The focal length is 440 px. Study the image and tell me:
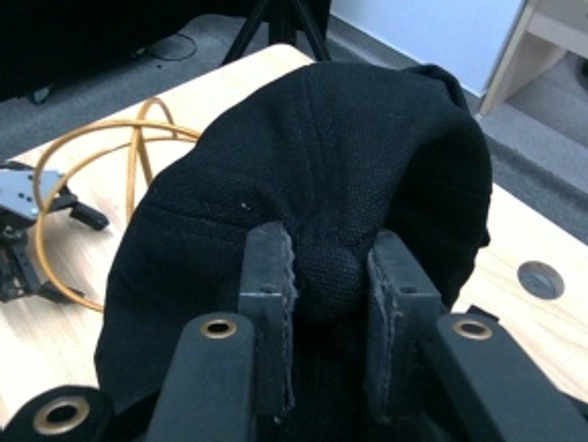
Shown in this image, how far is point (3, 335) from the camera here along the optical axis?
0.431 meters

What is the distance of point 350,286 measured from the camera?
95 millimetres

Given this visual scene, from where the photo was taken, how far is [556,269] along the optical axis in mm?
503

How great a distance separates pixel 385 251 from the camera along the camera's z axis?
9.6 cm

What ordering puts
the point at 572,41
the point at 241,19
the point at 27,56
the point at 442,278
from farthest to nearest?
the point at 241,19, the point at 27,56, the point at 572,41, the point at 442,278

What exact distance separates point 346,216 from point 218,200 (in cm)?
3.6

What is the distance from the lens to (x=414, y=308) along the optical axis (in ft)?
0.257

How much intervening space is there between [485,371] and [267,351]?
1.43 inches

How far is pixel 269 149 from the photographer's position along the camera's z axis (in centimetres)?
12.7

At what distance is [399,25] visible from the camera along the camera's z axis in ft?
5.520

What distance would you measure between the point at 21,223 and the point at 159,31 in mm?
1530

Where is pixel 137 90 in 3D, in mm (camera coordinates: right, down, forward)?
(-600, -498, 1680)

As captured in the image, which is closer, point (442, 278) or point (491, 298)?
point (442, 278)

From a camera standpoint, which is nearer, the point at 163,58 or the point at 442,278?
the point at 442,278

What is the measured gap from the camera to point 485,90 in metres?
1.566

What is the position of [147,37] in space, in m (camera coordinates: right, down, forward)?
(-0.567, -0.708, 1.700)

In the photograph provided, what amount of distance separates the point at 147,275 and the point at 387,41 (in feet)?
6.025

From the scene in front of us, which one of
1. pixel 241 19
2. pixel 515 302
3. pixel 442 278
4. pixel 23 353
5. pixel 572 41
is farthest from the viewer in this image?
pixel 241 19

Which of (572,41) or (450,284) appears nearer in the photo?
(450,284)

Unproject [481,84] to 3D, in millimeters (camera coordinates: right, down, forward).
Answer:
(651, -474, 1564)

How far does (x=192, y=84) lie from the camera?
0.699 m

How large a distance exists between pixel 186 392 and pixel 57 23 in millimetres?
1695
